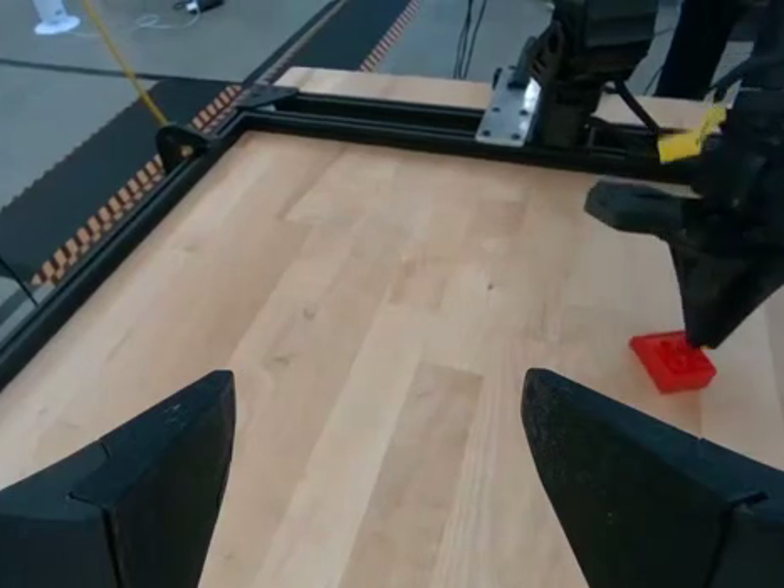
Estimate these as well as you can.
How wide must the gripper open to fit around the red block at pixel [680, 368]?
Looks like 3.2 cm.

